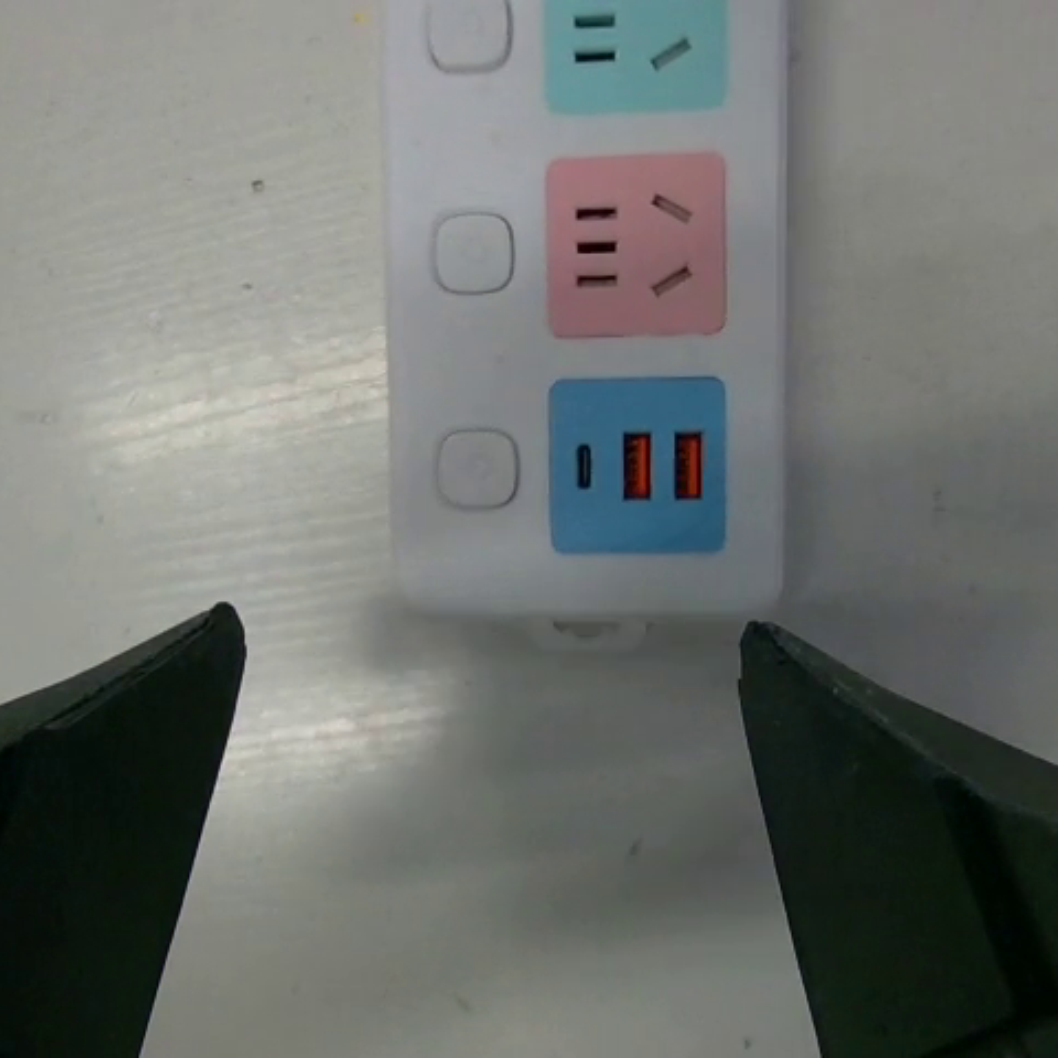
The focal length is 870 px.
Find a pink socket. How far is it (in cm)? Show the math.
Pixel: (638, 245)
Endpoints: (633, 155), (638, 336)
Size in pixels = sqrt((638 - 633)**2 + (336 - 155)**2) = 181 px
Physical size ~ 3.4 cm
Depth = focal length * physical size / size in pixels = 870 * 3.4 / 181 = 16.3 cm
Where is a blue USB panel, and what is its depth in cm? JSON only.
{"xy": [638, 463], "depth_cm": 17.0}
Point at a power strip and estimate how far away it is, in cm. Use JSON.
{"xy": [583, 289], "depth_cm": 16.7}
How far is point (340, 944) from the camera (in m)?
0.21
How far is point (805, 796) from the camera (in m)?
0.11
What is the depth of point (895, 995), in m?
0.09
